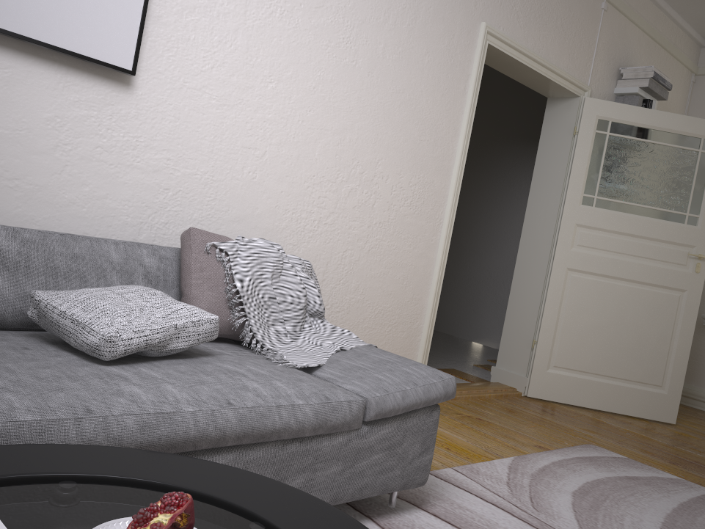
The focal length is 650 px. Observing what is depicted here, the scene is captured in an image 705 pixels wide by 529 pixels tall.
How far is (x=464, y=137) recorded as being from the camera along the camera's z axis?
12.4 ft

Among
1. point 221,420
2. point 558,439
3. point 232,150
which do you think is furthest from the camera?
point 558,439

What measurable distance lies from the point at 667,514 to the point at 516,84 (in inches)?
217

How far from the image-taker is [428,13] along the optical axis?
136 inches

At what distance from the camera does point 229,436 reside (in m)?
1.65

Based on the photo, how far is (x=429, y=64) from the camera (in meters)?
3.53

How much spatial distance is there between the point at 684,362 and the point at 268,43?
141 inches

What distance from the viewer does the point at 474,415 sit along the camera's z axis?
380 cm

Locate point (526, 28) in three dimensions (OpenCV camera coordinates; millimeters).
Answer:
(1093, -1482, 4029)

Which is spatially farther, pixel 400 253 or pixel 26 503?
pixel 400 253

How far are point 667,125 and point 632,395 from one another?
1.92 m

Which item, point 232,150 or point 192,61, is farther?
point 232,150

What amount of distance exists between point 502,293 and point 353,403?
536cm

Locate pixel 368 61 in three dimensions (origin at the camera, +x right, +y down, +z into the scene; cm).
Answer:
(8, -101, 325)

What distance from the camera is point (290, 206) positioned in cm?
308

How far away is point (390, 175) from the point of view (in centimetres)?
347

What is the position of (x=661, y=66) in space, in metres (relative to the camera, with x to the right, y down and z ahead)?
(2.56, -1.65, 5.27)

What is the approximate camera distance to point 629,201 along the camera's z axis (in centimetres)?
450

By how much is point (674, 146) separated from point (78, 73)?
3860 millimetres

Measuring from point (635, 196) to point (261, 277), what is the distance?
10.4 ft

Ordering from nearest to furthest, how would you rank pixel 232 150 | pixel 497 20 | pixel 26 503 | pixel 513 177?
pixel 26 503
pixel 232 150
pixel 497 20
pixel 513 177

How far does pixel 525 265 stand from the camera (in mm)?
4729

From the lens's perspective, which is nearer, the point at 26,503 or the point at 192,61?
the point at 26,503
